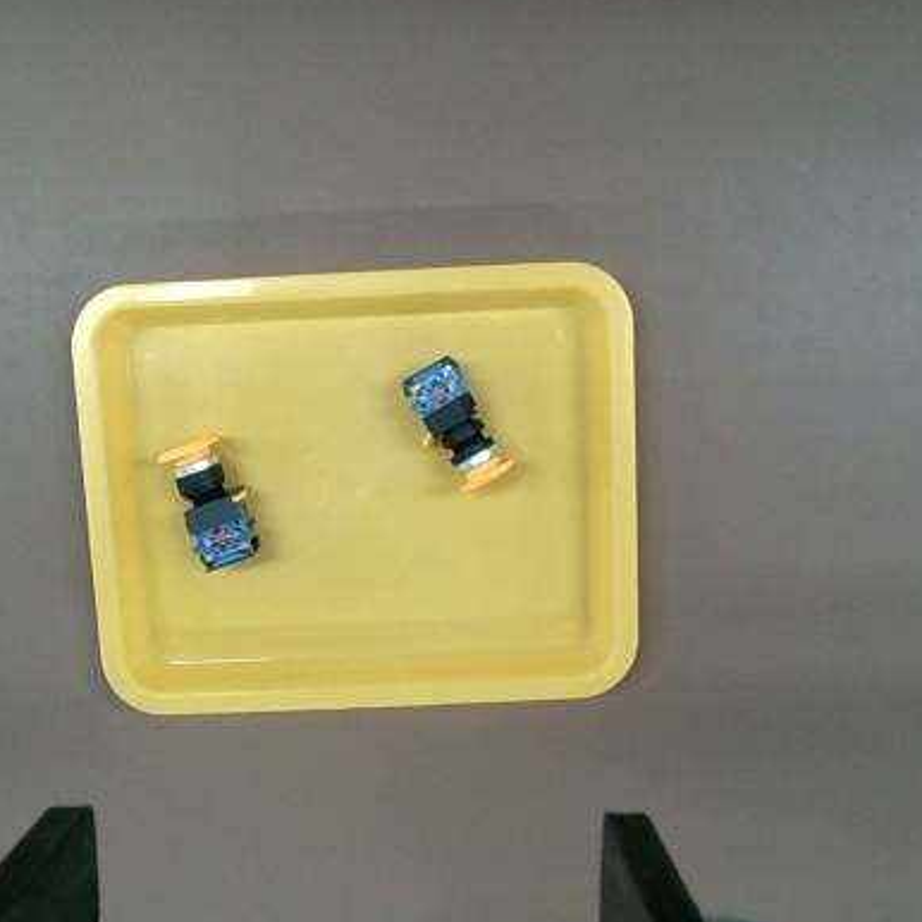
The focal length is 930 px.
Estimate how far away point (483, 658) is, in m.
0.599
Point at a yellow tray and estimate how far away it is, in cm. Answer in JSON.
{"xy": [395, 586], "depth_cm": 59.7}
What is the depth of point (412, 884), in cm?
62.2
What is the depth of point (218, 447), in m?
0.586
